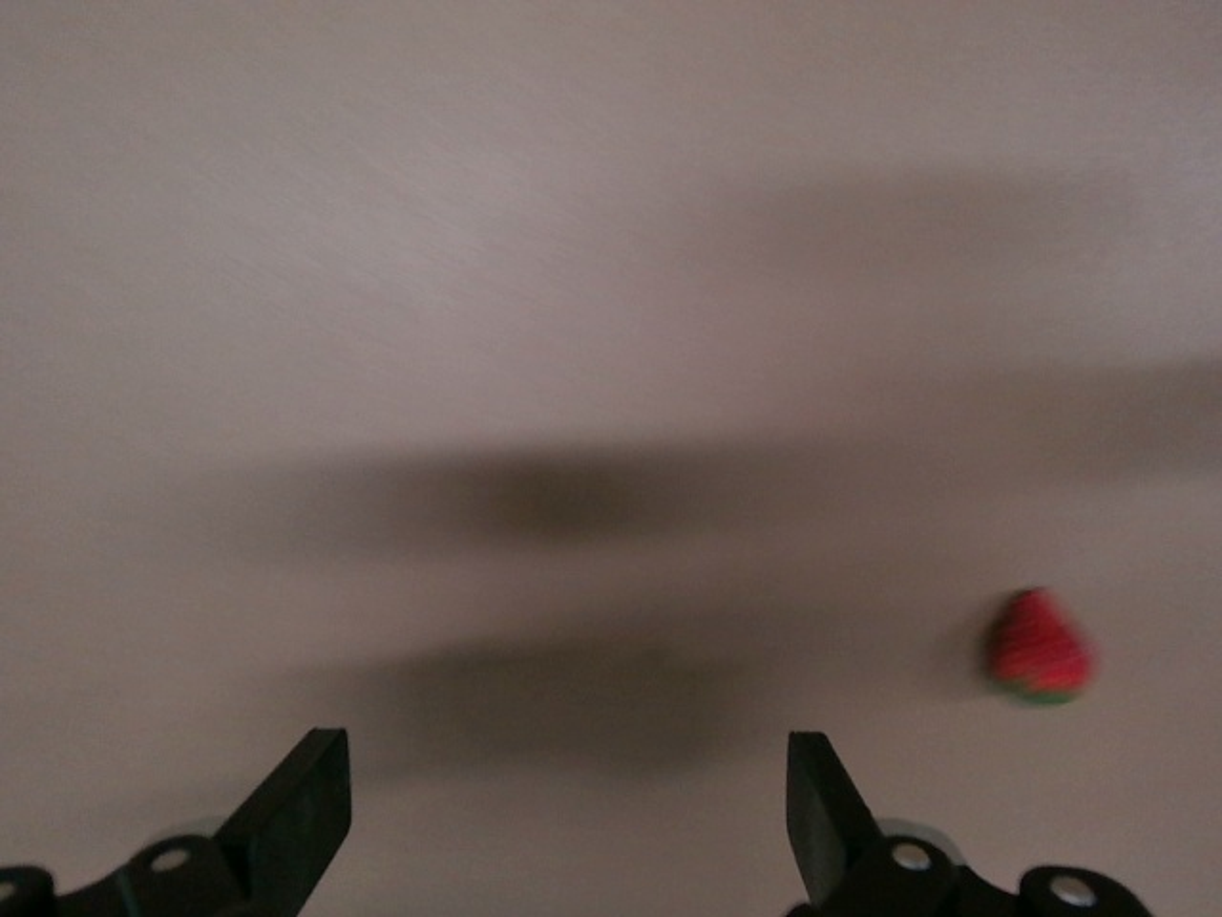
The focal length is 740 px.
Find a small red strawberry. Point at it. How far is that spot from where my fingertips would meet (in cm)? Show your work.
Where the fingertips would meet: at (570, 746), depth ≈ 16.4 cm
Small red strawberry: at (1041, 660), depth ≈ 25.3 cm
Ahead = object depth − fingertip depth = 25.3 − 16.4 = 8.9 cm
Right of the fingertips ≈ 15.7 cm
Down from the fingertips ≈ 0.4 cm
Straight-line distance = √(ahead² + right² + down²) = √(8.9² + 15.7² + 0.4²) = 18.1 cm
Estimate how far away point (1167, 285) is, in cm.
25.7
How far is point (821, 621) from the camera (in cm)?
25.5
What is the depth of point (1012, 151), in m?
0.241
